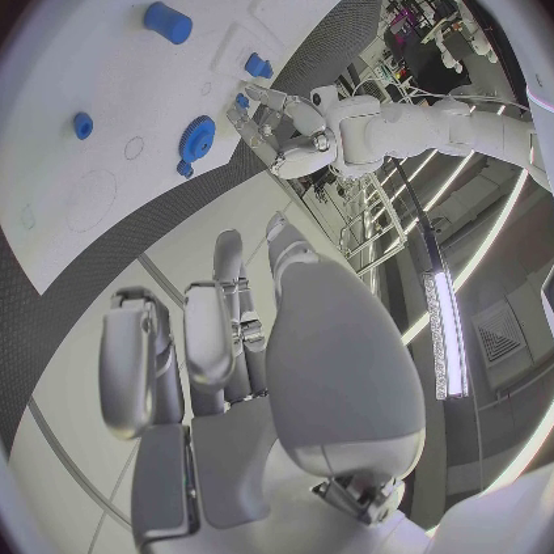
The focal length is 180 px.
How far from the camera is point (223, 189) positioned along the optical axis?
504 mm

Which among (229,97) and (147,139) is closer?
(147,139)

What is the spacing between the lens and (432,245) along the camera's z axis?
51.2 centimetres

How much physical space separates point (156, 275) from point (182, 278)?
16.5 cm

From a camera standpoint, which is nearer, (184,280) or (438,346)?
(438,346)

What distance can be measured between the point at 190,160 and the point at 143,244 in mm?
175

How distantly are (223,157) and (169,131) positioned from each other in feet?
0.629

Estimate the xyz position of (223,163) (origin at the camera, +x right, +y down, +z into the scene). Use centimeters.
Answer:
(-12.4, -21.1, 36.7)

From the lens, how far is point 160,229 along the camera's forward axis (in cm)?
32.5

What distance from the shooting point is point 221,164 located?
0.367 metres

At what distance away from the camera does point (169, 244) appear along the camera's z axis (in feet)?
3.166

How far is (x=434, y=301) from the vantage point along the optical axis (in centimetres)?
46.3

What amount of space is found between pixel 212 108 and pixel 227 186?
1.067 feet

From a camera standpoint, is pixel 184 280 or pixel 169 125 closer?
pixel 169 125

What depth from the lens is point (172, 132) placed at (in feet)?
0.573

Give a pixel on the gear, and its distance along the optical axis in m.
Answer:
(198, 136), 0.207 m

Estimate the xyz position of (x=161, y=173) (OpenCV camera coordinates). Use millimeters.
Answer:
(-168, -123, 211)

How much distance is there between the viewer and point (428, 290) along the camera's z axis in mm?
487
